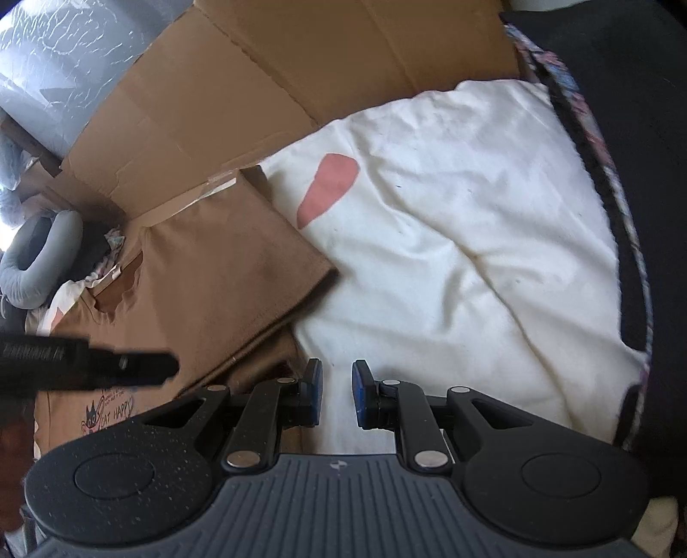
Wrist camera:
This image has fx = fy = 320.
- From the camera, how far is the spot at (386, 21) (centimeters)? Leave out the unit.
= 19.3
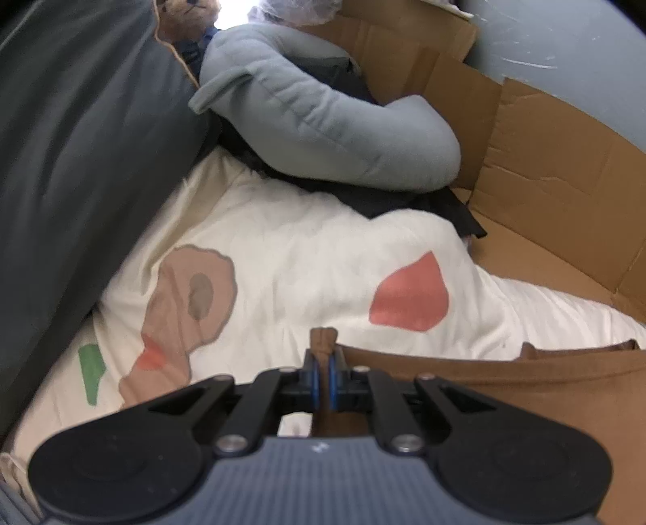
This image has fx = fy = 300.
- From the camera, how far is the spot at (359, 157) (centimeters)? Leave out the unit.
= 21.3
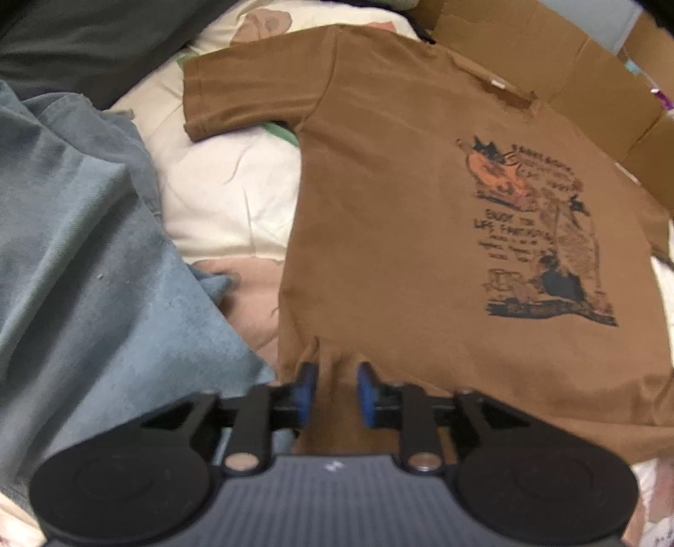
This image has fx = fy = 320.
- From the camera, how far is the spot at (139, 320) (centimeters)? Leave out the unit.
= 15.9
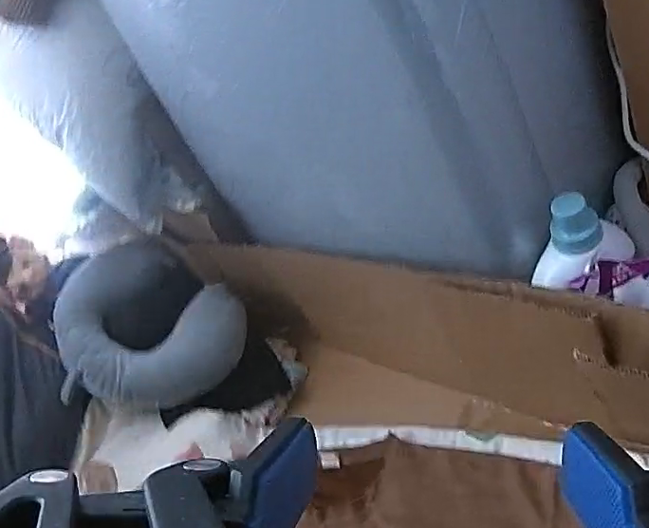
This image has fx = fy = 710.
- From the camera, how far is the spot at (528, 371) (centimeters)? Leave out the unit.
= 75.4
